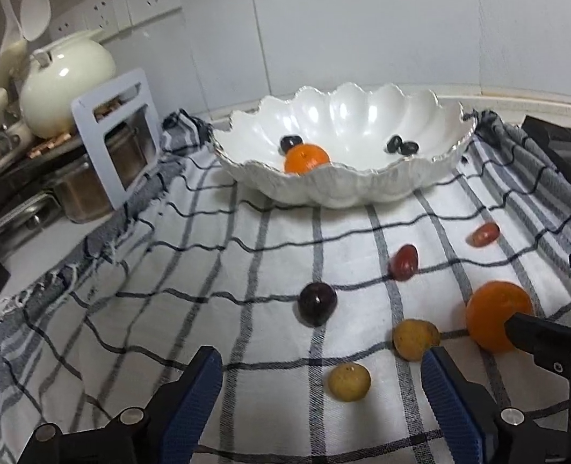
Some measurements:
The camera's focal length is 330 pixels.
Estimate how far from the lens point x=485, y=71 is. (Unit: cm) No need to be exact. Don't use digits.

Forty-two centimetres.

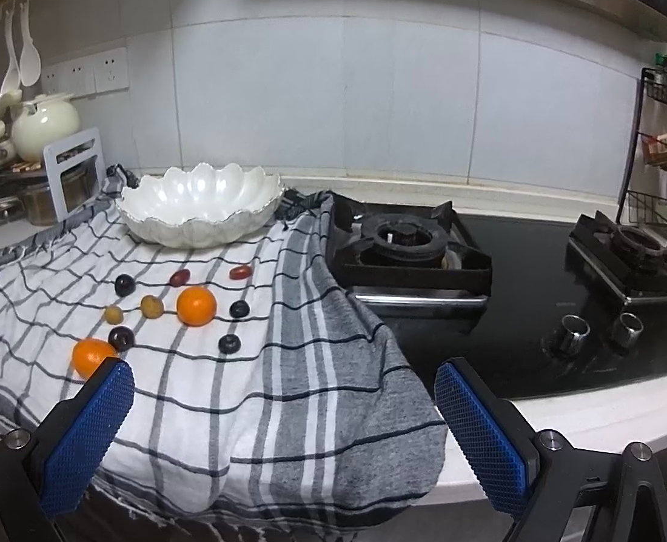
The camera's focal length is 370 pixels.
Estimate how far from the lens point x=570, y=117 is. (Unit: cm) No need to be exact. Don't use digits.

Sixty-three centimetres.

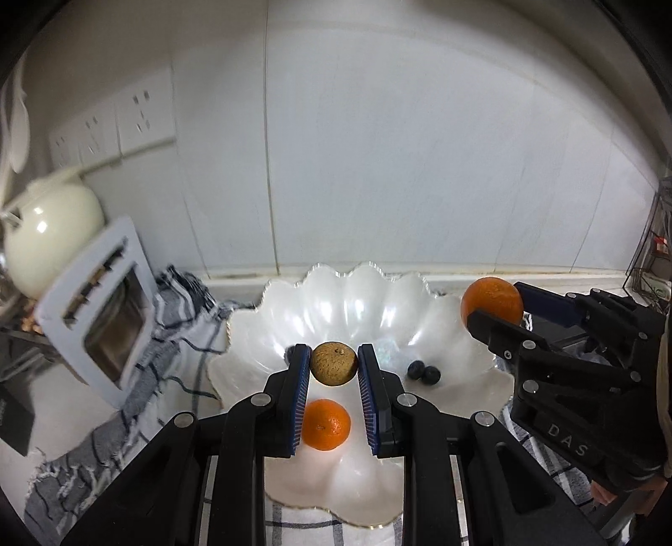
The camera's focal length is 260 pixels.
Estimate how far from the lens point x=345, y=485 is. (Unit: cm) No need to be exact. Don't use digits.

Seventeen centimetres.

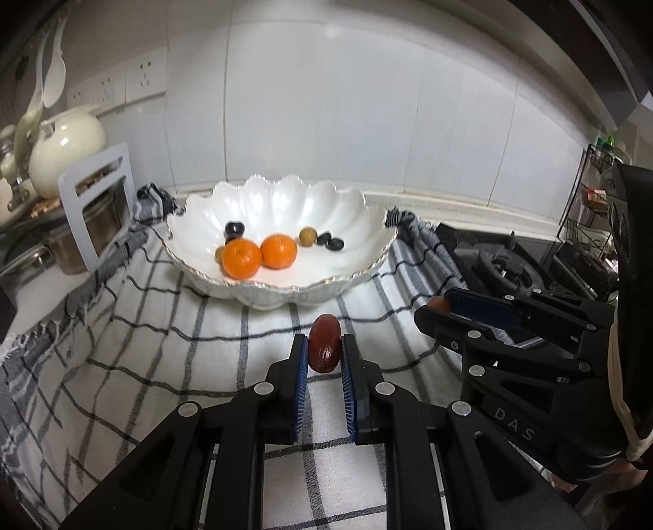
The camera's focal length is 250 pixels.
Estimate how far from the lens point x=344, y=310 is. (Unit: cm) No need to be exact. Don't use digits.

Twenty-seven centimetres.

